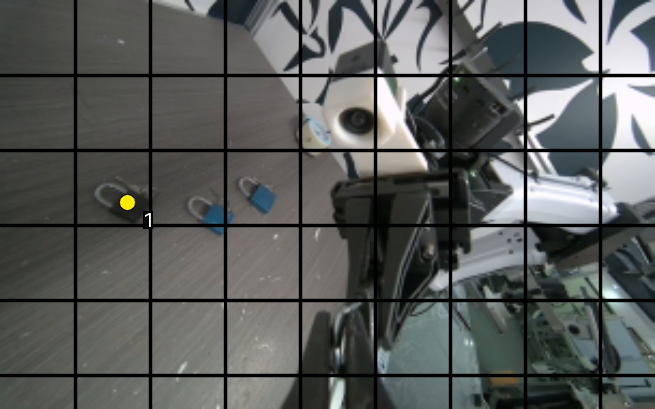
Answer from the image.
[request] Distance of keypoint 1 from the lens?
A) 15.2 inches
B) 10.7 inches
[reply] B) 10.7 inches
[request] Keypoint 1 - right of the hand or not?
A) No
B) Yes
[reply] A) No
